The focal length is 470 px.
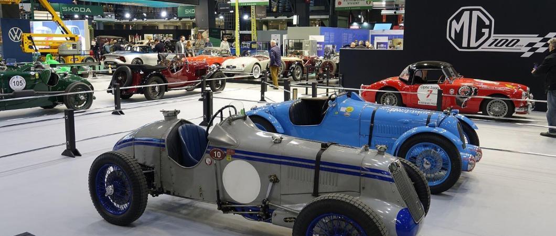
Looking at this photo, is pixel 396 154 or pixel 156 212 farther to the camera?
pixel 396 154

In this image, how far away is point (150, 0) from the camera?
2402 cm

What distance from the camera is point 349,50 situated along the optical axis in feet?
47.2

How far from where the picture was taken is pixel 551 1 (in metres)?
11.6

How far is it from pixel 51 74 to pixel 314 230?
9147 mm

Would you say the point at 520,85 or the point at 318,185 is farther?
the point at 520,85

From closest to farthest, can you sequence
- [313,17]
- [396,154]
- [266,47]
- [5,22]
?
[396,154] → [5,22] → [266,47] → [313,17]

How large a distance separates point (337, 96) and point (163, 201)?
2.70 metres

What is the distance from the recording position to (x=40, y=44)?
1873 cm

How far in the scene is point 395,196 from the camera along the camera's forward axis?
3523mm

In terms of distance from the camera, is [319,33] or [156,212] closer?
[156,212]

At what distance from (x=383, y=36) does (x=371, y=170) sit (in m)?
25.3

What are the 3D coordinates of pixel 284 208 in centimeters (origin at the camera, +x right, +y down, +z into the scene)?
(5, 73, 379)

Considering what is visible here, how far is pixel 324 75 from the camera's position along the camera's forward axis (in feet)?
60.2

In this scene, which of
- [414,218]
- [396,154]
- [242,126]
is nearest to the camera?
[414,218]

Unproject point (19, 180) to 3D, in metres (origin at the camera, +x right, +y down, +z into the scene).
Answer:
(-3.24, 0.78, 5.84)

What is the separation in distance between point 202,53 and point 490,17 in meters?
11.9

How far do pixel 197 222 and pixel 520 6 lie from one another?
10.8m

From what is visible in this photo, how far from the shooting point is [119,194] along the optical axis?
4473 mm

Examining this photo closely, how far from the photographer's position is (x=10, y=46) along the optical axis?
19.7m

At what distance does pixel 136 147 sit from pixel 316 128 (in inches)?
105

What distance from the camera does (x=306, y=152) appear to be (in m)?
3.85

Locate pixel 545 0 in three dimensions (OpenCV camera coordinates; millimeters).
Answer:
(6679, -2930, 11656)
